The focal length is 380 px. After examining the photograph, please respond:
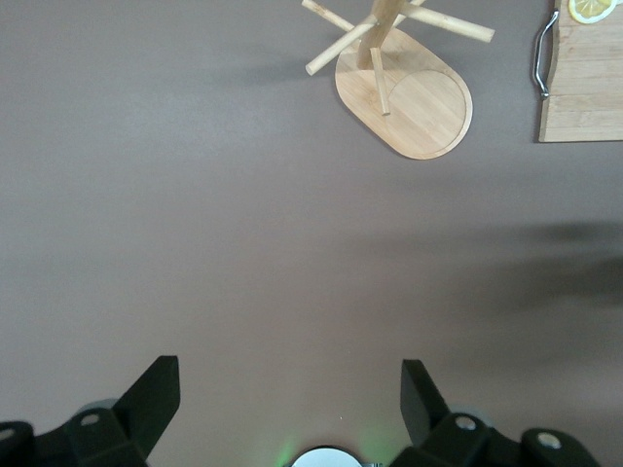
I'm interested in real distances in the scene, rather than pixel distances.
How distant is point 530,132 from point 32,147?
77.2cm

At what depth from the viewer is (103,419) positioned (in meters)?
0.11

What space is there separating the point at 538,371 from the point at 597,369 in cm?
10.0

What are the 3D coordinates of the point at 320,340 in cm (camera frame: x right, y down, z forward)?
(1.1, 17.9, 66.0)

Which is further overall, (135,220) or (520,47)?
(135,220)

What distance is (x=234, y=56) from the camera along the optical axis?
551 millimetres

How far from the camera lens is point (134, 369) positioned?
0.69m

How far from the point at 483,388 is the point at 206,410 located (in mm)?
509

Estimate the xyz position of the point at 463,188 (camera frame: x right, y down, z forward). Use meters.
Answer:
(0.233, -0.077, 0.588)

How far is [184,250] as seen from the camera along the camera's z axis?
62.7 centimetres

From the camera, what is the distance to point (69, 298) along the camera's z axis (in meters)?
0.66

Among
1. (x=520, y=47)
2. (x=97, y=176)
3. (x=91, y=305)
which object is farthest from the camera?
(x=91, y=305)

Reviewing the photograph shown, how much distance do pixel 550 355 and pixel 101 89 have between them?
85.6 centimetres

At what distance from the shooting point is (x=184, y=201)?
0.61 metres

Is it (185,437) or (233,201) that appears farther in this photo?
(185,437)

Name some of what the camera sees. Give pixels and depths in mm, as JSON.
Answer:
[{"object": "board", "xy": [584, 88], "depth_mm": 534}]

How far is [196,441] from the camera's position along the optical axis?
2.374ft

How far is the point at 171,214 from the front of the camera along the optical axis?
0.61 meters
